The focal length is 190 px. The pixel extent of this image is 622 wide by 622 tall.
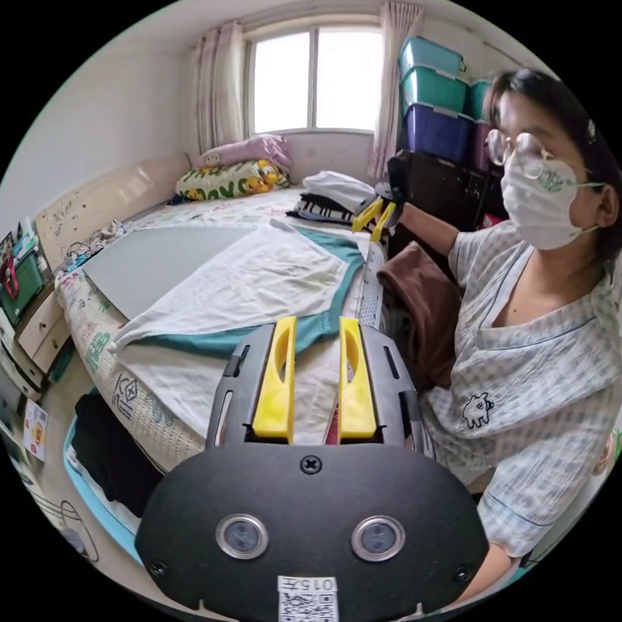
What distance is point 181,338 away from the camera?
0.948 feet

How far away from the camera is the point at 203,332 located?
12.29 inches

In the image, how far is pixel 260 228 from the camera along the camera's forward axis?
69.6cm

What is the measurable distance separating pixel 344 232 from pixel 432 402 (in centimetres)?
64.1

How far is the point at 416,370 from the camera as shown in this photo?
54.7cm

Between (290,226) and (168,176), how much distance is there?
9.351 feet

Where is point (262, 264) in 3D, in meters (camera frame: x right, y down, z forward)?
(-0.126, -0.119, 0.479)

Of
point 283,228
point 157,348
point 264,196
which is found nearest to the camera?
point 157,348

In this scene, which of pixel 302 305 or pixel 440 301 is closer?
pixel 302 305

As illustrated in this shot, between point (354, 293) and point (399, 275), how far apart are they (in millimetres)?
222

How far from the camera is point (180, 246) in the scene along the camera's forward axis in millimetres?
637

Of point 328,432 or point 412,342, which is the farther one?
point 412,342

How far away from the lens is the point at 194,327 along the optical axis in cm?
32.2

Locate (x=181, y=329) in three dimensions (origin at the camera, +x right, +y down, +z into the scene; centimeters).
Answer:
(-24.6, 3.4, 31.3)

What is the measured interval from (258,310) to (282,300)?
0.164 feet

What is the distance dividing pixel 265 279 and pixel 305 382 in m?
0.266

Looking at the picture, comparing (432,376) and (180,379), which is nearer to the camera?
(180,379)

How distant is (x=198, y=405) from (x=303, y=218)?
854 mm

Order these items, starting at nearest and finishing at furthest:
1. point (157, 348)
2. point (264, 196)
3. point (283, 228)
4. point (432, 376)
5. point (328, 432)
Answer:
point (328, 432)
point (157, 348)
point (432, 376)
point (283, 228)
point (264, 196)

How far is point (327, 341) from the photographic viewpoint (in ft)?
0.989

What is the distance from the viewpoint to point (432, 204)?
118.3 centimetres

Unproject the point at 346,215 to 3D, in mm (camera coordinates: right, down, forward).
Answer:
(151, -416, 771)

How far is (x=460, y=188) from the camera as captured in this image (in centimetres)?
103.9
